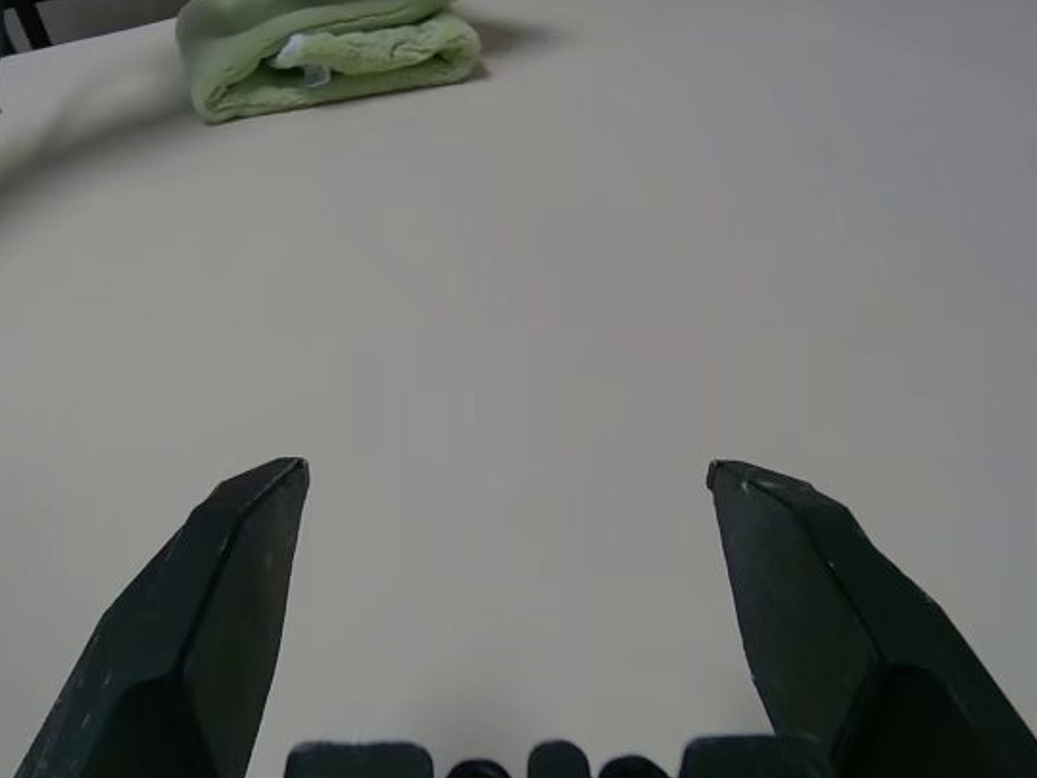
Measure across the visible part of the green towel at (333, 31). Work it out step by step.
Physical size ≈ 17.8 cm
Edges: (184, 57), (449, 12)
Apparent size = sqrt((449 - 184)^2 + (57 - 12)^2) = 269 px
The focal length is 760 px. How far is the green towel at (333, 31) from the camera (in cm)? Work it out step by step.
Depth = focal length * physical size / apparent size = 760 * 17.8 / 269 = 50.3 cm
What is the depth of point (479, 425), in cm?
24.6
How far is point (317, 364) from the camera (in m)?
0.277
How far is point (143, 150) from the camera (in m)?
0.439
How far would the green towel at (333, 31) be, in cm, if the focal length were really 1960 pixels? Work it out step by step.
Depth = focal length * physical size / apparent size = 1960 * 17.8 / 269 = 129.7 cm
